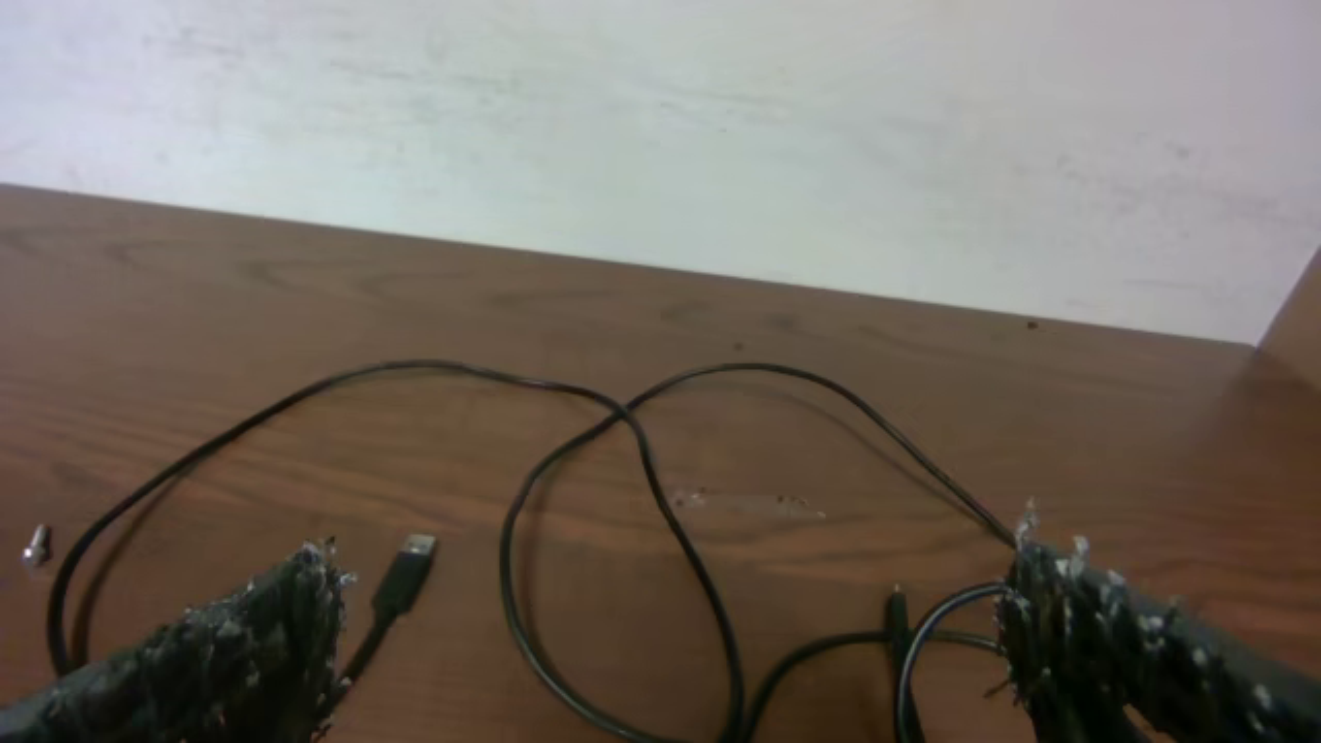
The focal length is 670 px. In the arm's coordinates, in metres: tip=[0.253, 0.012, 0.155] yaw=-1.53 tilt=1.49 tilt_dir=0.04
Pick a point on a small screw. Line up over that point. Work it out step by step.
Small screw: at (34, 554)
Going straight down, the gripper lands: below the picture
Error right in the picture ≈ -0.248 m
Error up in the picture ≈ 0.135 m
Picture right, in the arm's axes = (cos(yaw), sin(yaw)) = (cos(-1.53), sin(-1.53)) = (0.041, -0.999)
Picture up, in the arm's axes = (-sin(yaw), cos(yaw)) = (0.999, 0.041)
Move = error right × picture right + error up × picture up = -0.248 × (0.041, -0.999) + 0.135 × (0.999, 0.041) = (0.125, 0.253) m
New position = tip + move = (0.253, 0.012) + (0.125, 0.253) = (0.378, 0.265) m
Length of the move = √(0.125² + 0.253²) = 0.282 m
Lined up before moving (within 0.02 m)? 0.282 ≥ 0.02, so no
